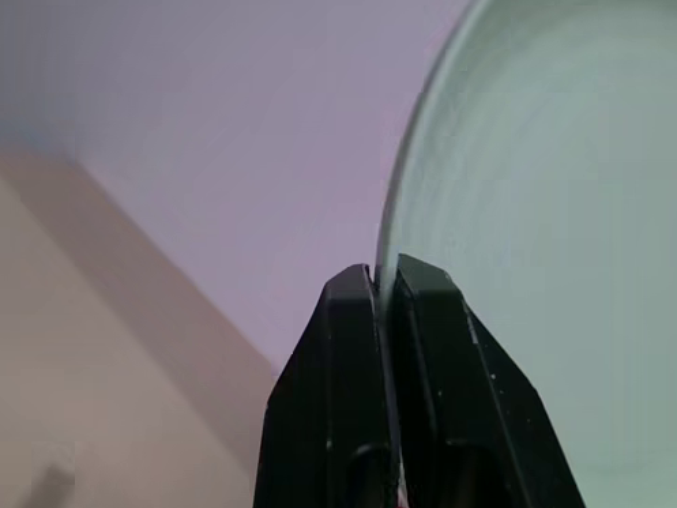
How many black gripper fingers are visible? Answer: Two black gripper fingers are visible.
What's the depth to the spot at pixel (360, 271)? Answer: 0.084 metres.
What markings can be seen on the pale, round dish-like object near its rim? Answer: It has faint curved streaks that follow the line of its rim.
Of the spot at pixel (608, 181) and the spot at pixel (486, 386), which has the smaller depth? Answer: The spot at pixel (486, 386).
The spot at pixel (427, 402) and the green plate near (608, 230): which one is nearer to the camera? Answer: The spot at pixel (427, 402).
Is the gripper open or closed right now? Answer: Closed around a pale rim
